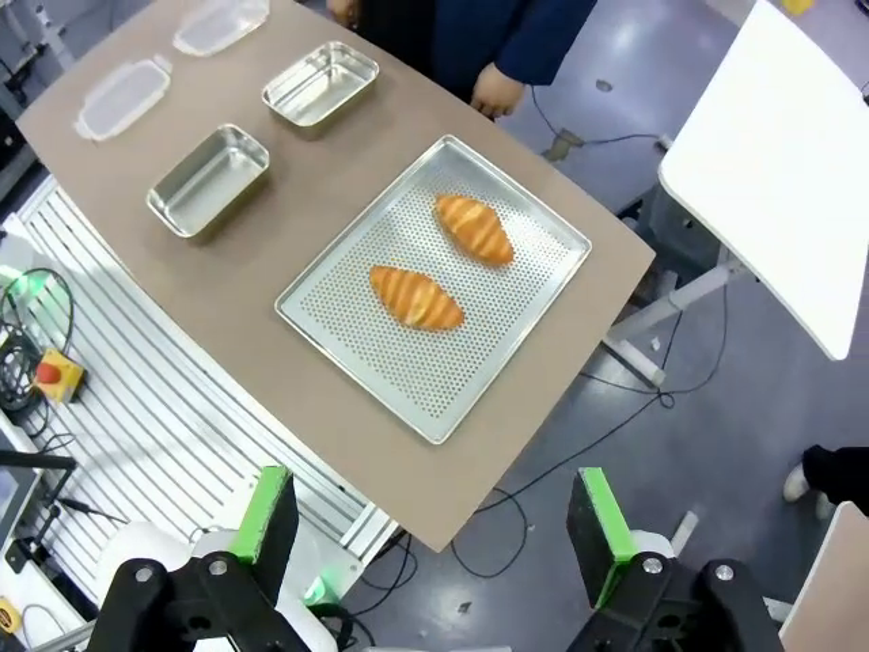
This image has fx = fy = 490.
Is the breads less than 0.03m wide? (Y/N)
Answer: N
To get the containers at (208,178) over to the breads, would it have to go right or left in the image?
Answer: right
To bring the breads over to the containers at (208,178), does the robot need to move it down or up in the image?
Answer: up
